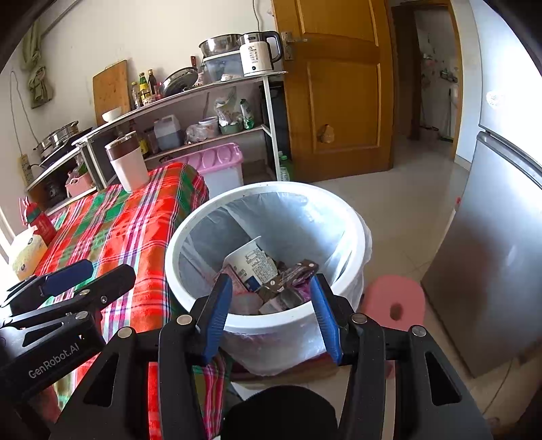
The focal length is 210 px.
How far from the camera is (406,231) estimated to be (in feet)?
2.992

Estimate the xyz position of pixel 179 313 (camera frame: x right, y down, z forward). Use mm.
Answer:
(-100, 95, 203)

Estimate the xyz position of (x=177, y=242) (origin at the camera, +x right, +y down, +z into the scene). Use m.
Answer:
(-0.120, 0.019, 0.254)

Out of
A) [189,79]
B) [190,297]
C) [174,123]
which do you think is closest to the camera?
[190,297]

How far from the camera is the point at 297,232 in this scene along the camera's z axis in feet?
1.127

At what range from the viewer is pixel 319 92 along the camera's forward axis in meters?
0.976

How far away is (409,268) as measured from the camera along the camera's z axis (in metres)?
0.751

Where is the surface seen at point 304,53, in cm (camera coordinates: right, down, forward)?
(18.8, -93.5, 81.4)

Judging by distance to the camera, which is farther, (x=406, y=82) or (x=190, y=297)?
(x=406, y=82)

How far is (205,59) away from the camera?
0.820 meters

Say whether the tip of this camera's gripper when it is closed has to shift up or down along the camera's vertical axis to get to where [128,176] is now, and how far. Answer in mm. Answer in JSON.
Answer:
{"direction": "up", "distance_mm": 156}

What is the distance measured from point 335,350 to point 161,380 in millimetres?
62

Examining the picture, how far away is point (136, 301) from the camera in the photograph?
0.186m

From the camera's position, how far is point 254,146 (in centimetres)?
138.3

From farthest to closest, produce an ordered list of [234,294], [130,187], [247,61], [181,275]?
1. [247,61]
2. [130,187]
3. [234,294]
4. [181,275]

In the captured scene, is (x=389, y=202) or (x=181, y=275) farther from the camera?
(x=389, y=202)

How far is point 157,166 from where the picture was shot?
4.038ft

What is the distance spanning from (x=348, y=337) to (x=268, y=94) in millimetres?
1029

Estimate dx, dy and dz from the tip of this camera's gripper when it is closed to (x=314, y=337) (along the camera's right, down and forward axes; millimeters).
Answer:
(42, 67, 46)

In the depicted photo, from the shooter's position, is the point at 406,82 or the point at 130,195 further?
the point at 406,82

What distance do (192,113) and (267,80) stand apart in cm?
62.8

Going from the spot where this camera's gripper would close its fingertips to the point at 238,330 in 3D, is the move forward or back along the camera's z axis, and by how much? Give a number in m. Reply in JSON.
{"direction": "forward", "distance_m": 0.028}

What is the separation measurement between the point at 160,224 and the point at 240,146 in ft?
3.907

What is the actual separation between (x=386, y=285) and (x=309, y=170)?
93.0 cm

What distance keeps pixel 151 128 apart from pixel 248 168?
0.752m

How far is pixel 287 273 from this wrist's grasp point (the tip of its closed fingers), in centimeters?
16.3

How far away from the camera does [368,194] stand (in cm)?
118.7
